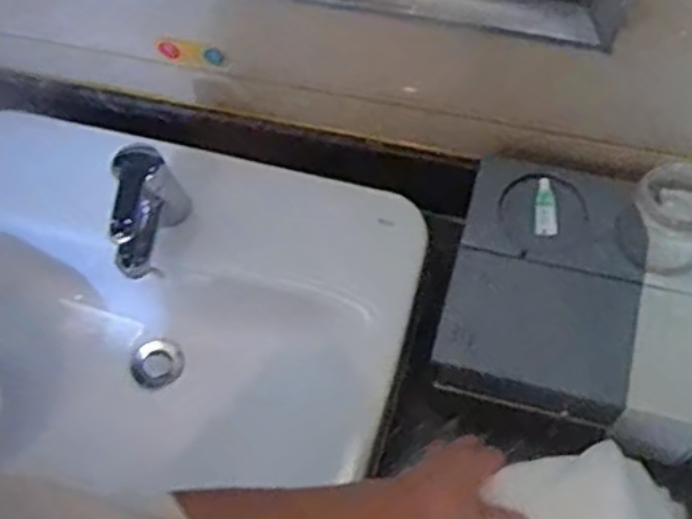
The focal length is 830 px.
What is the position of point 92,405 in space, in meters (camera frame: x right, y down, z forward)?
(-0.277, 0.159, 0.906)

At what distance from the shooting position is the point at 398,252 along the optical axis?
82.0cm

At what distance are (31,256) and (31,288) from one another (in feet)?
0.117

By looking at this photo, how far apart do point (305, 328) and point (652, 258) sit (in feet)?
1.141

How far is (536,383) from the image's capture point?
732 millimetres

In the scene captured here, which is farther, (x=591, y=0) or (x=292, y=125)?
(x=292, y=125)

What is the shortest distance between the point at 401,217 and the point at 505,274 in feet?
0.411

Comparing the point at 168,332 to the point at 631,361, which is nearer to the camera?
the point at 631,361

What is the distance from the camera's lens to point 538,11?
2.118 ft

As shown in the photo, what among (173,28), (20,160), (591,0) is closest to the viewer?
(591,0)

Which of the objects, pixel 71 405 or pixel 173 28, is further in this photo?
pixel 71 405

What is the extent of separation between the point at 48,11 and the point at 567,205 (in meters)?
0.551

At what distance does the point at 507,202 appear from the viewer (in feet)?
2.594

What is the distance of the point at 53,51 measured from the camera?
0.894m

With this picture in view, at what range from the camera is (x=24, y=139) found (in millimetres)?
898

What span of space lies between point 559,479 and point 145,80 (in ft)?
1.920

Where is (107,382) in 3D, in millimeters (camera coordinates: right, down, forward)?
(-262, 135, 910)

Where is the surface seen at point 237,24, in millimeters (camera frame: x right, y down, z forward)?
(-102, -221, 779)

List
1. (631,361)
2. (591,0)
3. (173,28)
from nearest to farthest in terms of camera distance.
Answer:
1. (591,0)
2. (631,361)
3. (173,28)

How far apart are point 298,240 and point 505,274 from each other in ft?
0.732

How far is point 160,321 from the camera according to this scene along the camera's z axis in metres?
0.912

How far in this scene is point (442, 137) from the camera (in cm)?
82.2

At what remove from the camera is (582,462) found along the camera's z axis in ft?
2.263
